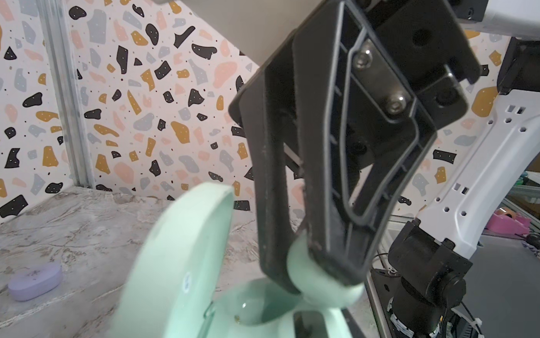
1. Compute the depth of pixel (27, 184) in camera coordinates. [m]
0.591 meters
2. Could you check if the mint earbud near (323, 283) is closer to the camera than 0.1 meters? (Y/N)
Y
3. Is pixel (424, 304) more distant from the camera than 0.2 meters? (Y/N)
Y
